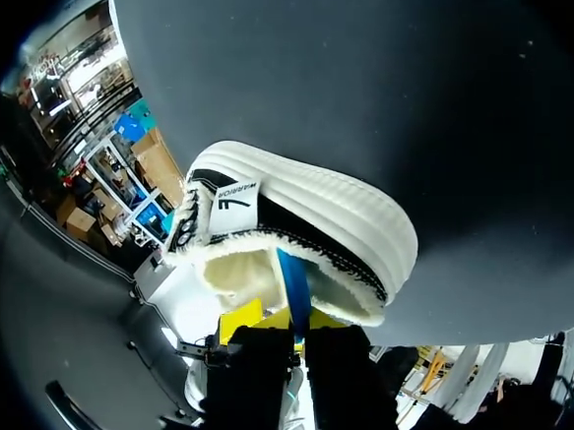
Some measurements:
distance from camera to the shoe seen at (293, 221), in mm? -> ~100 mm
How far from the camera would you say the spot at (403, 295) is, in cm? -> ~14.8 cm
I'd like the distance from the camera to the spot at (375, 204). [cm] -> ~8.9 cm
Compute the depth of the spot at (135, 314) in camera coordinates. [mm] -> ~2680 mm
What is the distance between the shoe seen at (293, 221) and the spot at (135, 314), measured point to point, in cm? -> ~417.7 cm
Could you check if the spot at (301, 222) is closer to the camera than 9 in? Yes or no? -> Yes
